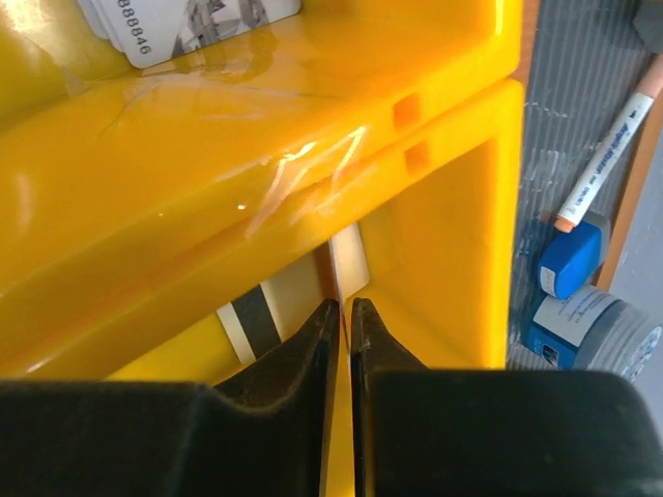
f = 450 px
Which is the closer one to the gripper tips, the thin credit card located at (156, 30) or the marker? The thin credit card
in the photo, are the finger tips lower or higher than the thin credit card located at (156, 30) Lower
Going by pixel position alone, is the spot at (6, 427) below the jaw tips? Yes
